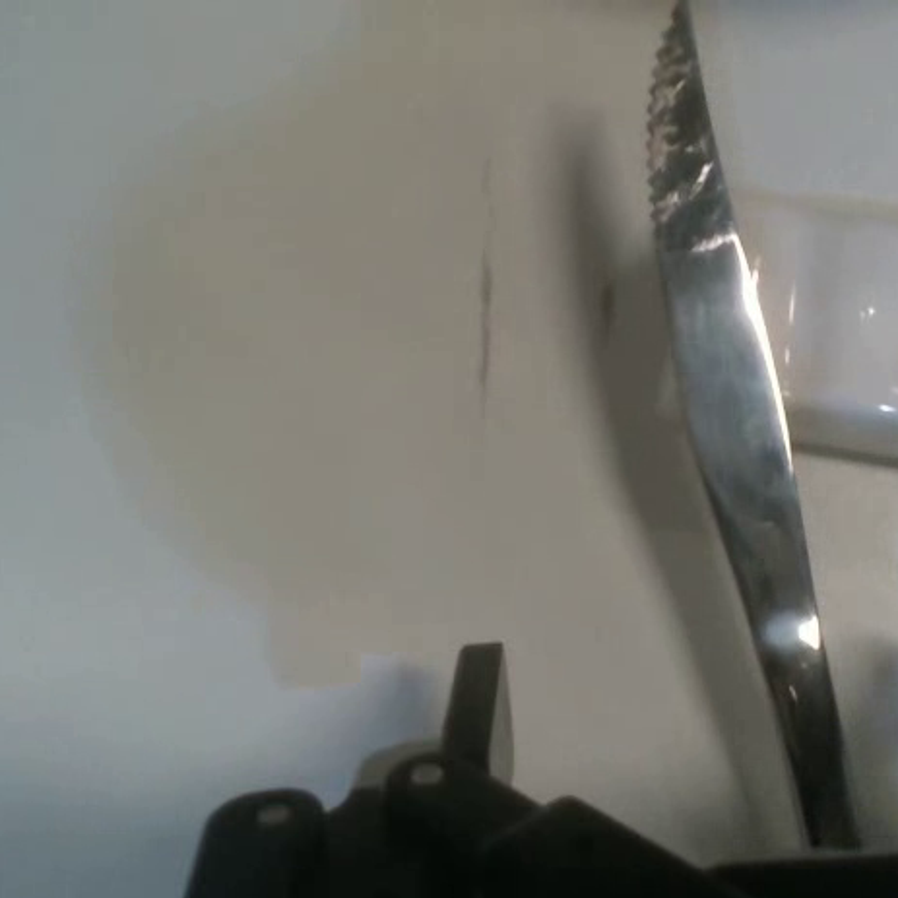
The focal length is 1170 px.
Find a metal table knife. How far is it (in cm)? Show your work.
Location: (730, 388)
Edges: (694, 438), (785, 420)
Apparent size = √((785 − 694)² + (438 − 420)²) = 93 px
Actual size ≈ 1.5 cm
Depth = focal length × actual size ÷ apparent size = 1170 × 1.5 ÷ 93 = 18.9 cm
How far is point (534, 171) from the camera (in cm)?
22.2
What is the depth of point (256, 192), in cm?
21.8
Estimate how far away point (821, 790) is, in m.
0.19
